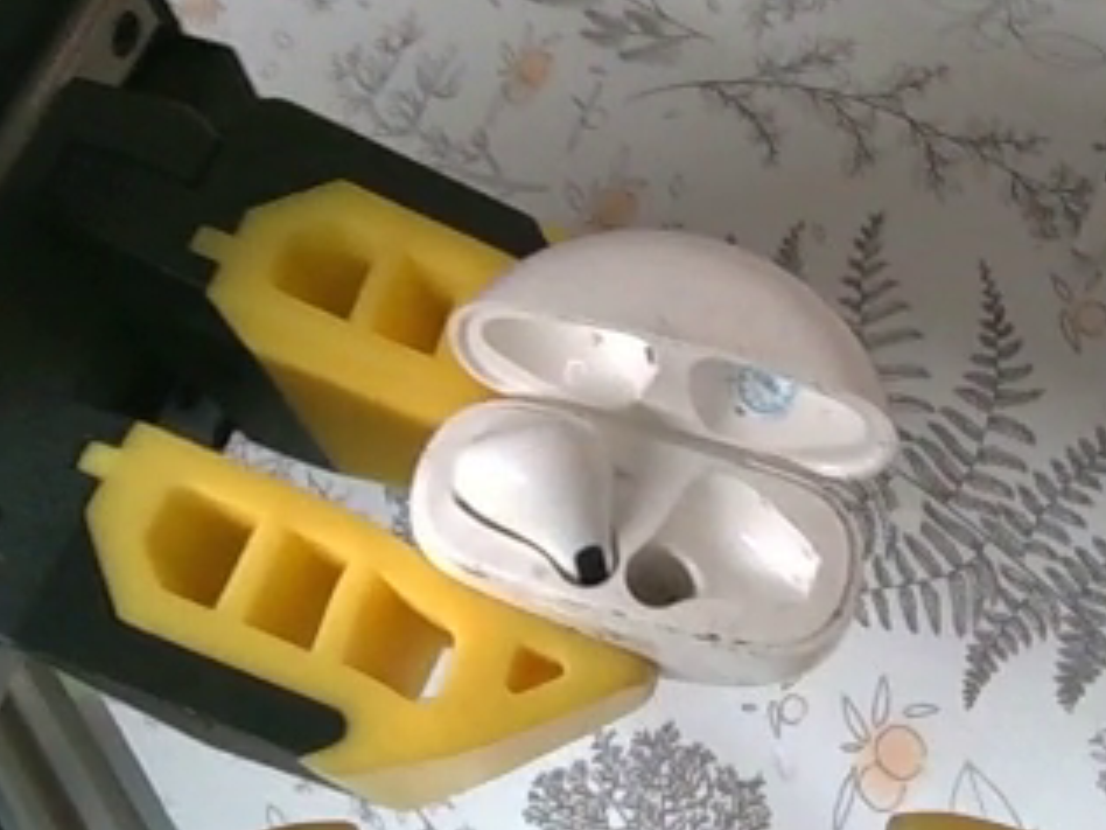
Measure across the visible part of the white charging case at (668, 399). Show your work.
True size ≈ 4.3 cm
Endpoints: (605, 635), (711, 239)
Size in pixels = √((711 - 605)² + (635 - 239)²) = 410 px
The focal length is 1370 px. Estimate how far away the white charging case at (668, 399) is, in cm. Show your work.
Distance = focal length × true size / size in pixels = 1370 × 4.3 / 410 = 14.4 cm
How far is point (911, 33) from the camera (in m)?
0.337
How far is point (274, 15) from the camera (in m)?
0.451
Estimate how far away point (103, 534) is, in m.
0.138
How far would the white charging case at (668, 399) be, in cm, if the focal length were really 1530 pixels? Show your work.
Distance = focal length × true size / size in pixels = 1530 × 4.3 / 410 = 16.0 cm
